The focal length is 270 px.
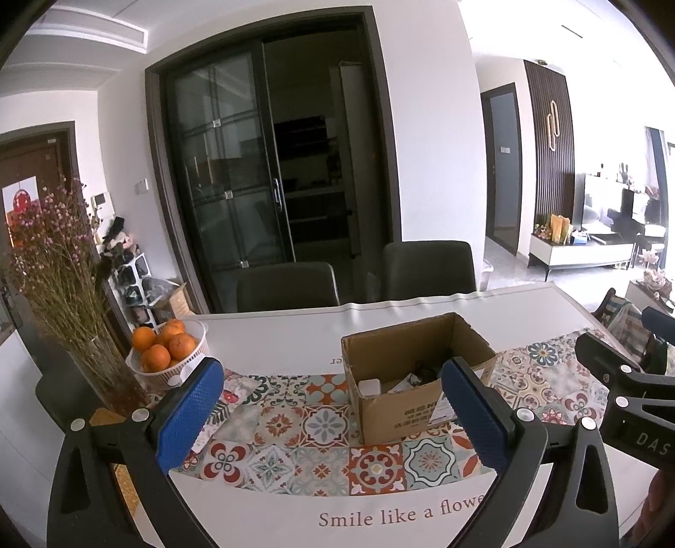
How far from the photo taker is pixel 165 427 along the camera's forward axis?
61 mm

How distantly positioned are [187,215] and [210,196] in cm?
24.2

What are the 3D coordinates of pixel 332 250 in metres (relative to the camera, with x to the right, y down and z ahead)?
(-0.062, -0.298, 3.356)

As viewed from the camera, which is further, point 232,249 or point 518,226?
point 518,226

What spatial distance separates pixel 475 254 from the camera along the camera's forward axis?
1678mm

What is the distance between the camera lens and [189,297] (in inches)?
72.20

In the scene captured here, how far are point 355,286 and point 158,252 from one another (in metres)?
1.56

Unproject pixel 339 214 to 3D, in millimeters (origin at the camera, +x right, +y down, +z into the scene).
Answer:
(27, -786, 3409)

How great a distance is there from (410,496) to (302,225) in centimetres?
337.9

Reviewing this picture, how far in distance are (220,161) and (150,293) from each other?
3.597 ft

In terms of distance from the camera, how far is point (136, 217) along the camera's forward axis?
1.56m

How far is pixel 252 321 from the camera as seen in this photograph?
827mm

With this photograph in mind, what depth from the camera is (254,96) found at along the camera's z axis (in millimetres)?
1358

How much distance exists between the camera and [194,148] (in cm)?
148.4

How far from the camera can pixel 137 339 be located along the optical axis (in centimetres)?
57.7

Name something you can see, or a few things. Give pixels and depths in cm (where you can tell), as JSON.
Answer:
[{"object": "patterned table runner", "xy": [310, 427], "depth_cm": 45.3}, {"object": "open cardboard box", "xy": [415, 382]}]

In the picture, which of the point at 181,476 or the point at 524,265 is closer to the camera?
the point at 181,476

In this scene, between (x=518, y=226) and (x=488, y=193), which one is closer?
(x=518, y=226)
